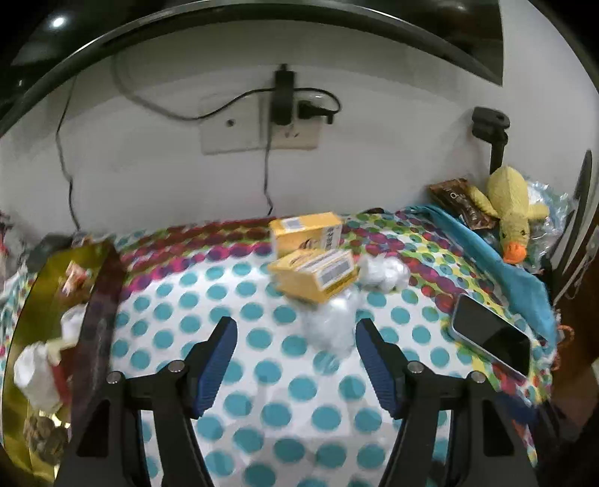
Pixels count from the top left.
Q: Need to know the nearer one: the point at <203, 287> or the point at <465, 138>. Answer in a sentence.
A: The point at <203, 287> is the nearer one.
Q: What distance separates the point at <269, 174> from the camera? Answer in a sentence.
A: I'd estimate 33.7 cm.
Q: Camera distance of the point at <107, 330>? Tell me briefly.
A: Depth: 18.2 cm.
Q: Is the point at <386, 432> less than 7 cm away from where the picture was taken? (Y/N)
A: N
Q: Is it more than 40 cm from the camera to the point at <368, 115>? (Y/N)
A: N
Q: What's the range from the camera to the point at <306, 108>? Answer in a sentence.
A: The point at <306, 108> sits about 26.2 cm away.
